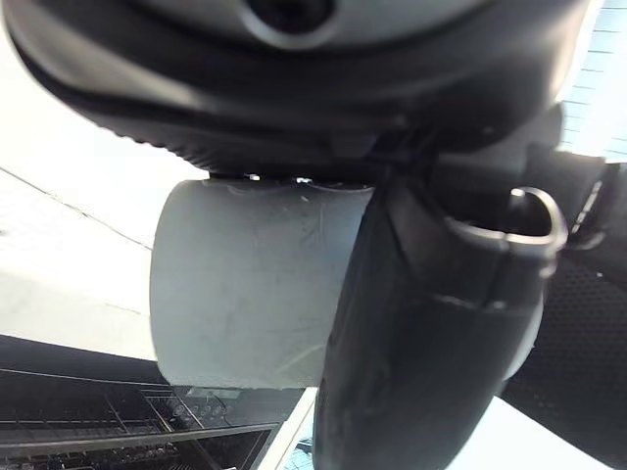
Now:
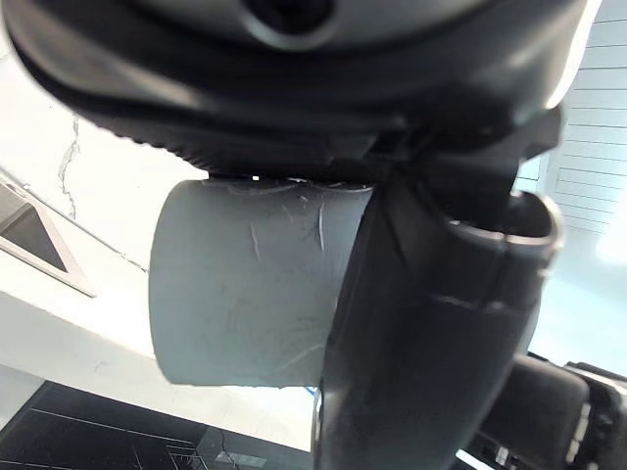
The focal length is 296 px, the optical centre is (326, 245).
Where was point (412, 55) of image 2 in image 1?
on the gripper
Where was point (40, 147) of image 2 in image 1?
out of view
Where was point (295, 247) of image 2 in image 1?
moved
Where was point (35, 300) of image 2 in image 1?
out of view
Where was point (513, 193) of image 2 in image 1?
on the gripper
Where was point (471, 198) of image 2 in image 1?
on the gripper
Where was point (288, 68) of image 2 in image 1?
on the gripper
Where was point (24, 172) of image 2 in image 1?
out of view
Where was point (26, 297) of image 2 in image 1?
out of view
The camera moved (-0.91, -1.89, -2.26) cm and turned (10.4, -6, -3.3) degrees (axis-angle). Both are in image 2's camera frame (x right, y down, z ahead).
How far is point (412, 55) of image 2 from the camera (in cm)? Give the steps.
Same point in image 1: it moves with the camera, so can't triangulate
Estimated depth: about 4.5 cm
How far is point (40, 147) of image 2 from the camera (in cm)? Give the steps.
Same point in image 1: out of view, so can't triangulate
Estimated depth: about 58.7 cm
